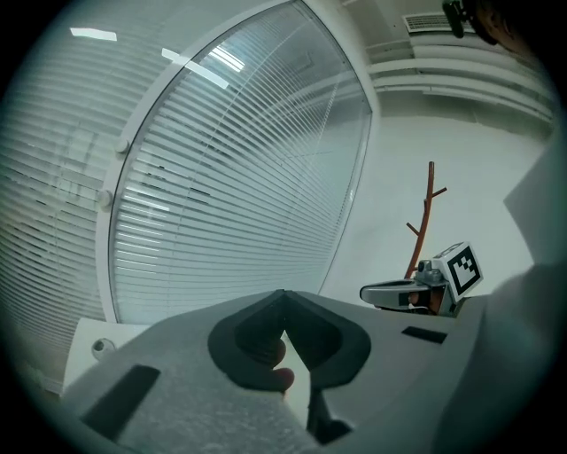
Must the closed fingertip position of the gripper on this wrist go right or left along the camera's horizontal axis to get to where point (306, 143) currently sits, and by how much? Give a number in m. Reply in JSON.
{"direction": "right", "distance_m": 0.084}

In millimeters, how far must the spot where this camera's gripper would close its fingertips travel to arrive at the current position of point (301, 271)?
638

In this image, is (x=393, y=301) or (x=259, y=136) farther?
(x=259, y=136)

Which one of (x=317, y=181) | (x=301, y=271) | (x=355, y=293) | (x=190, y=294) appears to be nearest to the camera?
(x=190, y=294)

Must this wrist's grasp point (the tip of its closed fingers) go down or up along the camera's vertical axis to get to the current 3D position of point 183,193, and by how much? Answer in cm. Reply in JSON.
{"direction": "up", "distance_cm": 12.7}

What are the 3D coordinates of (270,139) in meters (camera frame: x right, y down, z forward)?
(-0.040, -0.271, 0.379)

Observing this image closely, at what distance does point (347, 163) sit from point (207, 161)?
852 mm

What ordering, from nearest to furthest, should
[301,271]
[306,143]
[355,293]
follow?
1. [306,143]
2. [301,271]
3. [355,293]

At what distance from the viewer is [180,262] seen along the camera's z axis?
288mm

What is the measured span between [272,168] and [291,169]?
0.09 metres

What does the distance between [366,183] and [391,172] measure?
0.22 metres

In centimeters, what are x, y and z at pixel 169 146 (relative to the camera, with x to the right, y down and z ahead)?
(-24.7, -17.1, 21.3)

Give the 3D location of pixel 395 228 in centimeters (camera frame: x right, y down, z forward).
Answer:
(76.6, 2.0, 75.6)

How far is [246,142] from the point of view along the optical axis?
33.2 centimetres

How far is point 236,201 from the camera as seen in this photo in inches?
14.27

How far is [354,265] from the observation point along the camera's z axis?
859 mm

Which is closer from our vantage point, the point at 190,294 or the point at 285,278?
the point at 190,294

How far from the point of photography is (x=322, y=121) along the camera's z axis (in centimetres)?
51.9

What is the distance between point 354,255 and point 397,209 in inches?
17.62

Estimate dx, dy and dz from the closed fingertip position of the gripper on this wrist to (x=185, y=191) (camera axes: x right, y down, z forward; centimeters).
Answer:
(-23.5, -13.1, 15.6)

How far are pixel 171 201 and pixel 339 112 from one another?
2.983 ft

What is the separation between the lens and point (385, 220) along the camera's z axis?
799 millimetres

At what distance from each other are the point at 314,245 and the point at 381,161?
2.834ft

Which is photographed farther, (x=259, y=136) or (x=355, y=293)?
(x=355, y=293)

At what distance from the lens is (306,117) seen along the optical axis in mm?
451

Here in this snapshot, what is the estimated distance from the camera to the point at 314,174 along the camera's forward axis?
0.58 m

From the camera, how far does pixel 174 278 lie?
284mm
